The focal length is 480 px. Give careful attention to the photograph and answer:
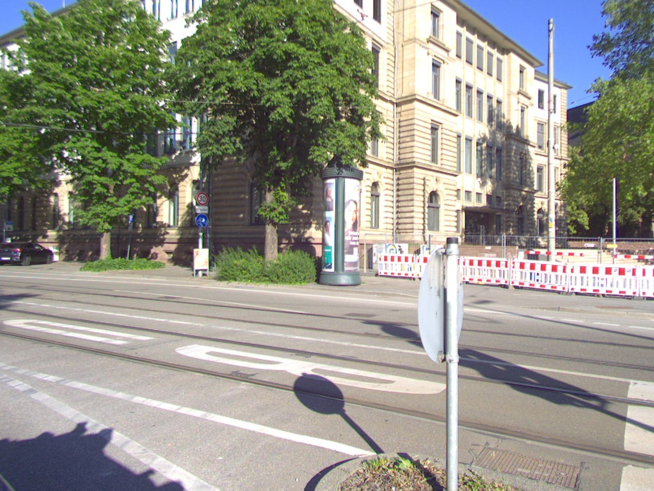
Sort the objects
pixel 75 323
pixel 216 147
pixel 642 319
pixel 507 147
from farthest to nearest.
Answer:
pixel 507 147 > pixel 216 147 > pixel 642 319 > pixel 75 323

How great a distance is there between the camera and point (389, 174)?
108 feet

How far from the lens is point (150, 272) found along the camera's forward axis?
27181 mm

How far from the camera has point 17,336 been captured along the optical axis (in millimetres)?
8161

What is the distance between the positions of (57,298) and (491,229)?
115 ft

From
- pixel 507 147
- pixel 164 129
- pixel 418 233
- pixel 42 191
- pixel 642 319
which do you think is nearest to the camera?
pixel 642 319

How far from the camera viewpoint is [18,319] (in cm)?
1013

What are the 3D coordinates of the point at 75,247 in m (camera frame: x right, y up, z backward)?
(-19.22, -0.13, -38.85)

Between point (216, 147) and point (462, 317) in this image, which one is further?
point (216, 147)

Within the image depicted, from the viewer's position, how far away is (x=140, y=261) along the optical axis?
29273 mm

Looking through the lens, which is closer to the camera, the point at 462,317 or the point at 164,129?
the point at 462,317

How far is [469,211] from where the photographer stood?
38.0m

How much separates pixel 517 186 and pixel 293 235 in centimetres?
2568

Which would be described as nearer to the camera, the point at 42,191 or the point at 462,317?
the point at 462,317

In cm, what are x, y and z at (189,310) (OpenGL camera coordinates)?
(-312, -143, -1136)

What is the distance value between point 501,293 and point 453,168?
67.2 ft

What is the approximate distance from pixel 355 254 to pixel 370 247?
905cm

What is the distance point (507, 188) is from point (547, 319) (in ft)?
114

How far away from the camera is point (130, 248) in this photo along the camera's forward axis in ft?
115

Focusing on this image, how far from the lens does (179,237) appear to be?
32.1 m

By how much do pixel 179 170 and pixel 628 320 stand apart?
28393 millimetres

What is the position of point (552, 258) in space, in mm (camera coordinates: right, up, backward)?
(10121, -579, -20889)

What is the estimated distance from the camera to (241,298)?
14435 mm
